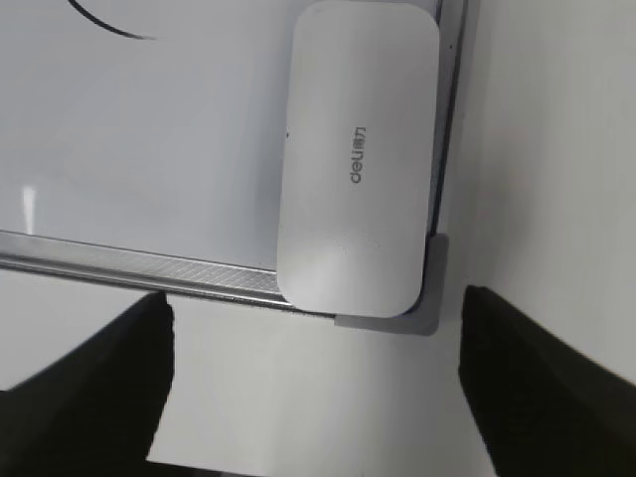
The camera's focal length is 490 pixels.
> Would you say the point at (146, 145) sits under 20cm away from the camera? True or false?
False
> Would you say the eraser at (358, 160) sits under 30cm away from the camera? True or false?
True
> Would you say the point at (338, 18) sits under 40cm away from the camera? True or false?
True
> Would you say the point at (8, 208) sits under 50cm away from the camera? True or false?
True
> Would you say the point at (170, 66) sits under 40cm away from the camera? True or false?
True
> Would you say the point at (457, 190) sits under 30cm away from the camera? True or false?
True
